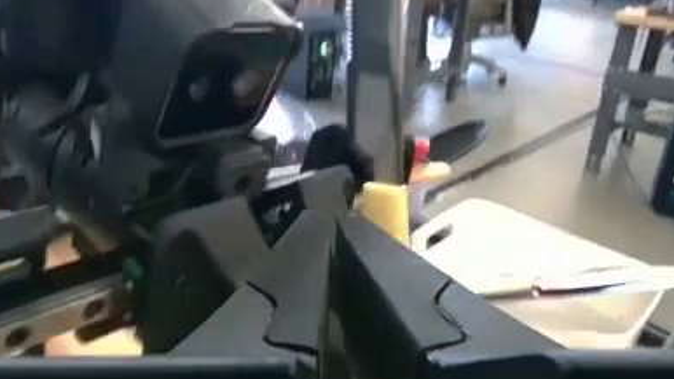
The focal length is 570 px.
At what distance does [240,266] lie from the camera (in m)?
0.155

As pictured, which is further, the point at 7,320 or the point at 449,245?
the point at 449,245

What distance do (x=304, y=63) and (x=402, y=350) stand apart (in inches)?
154.64

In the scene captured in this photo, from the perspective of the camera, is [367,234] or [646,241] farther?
[646,241]

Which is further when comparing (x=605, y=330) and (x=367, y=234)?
(x=605, y=330)

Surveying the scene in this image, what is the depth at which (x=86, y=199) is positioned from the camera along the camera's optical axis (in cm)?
18.5

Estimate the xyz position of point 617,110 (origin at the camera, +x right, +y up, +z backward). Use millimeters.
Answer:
(1519, 435, -3212)

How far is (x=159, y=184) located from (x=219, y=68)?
0.041 metres

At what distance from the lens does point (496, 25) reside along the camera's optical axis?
163.77 inches

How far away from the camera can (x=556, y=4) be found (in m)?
5.336

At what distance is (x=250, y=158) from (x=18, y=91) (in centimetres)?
10.2

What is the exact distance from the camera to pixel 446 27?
400.5 cm

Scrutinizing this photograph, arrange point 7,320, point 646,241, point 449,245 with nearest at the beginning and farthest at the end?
point 7,320 < point 449,245 < point 646,241

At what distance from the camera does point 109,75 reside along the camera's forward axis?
182mm

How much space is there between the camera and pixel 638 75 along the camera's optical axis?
9.423ft

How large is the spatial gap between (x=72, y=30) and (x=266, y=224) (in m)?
0.099

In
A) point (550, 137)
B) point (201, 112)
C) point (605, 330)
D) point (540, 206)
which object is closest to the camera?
point (201, 112)

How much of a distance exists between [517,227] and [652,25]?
260.6 cm

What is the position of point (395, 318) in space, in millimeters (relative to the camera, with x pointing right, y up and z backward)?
(7, -16, -74)

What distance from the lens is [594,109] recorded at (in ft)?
13.930

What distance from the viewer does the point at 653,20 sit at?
2.706m

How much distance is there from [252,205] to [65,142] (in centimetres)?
7.3

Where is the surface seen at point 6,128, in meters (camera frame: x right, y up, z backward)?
(-0.133, 0.024, -0.217)
